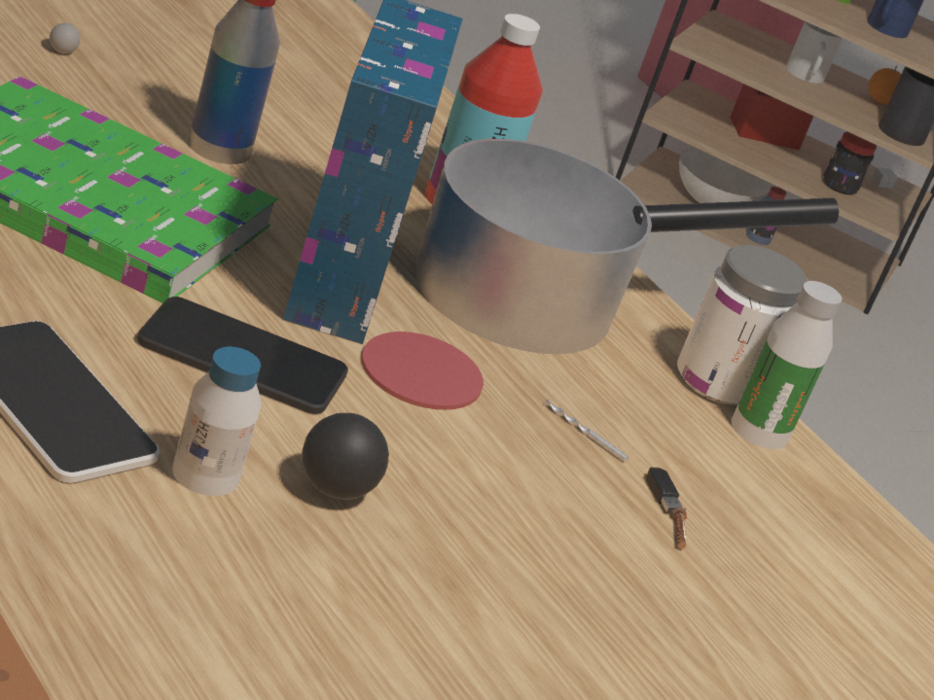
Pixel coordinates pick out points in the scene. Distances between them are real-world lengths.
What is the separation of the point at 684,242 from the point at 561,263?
200.1 centimetres

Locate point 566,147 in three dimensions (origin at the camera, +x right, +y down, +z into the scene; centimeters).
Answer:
(18.7, -38.0, 360.0)

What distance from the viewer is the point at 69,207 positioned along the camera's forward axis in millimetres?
1413

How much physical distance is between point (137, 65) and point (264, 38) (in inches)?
7.94

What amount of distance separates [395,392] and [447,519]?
136mm

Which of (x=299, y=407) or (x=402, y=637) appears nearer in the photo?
(x=402, y=637)

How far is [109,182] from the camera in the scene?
146.1 cm

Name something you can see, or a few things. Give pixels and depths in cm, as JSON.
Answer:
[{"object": "plug", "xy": [663, 488], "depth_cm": 135.9}]

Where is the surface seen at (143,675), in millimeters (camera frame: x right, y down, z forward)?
(-181, 182, 1072)

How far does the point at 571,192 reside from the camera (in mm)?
1584

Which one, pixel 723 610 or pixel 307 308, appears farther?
pixel 307 308

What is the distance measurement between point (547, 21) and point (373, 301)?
109.77 inches

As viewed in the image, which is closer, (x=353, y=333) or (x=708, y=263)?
(x=353, y=333)

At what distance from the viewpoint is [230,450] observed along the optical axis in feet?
3.952

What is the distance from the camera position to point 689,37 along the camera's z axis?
339.4cm

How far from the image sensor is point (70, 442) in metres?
1.212

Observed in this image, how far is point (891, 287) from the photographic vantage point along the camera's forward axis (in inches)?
137.89

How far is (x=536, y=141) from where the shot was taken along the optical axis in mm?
3583
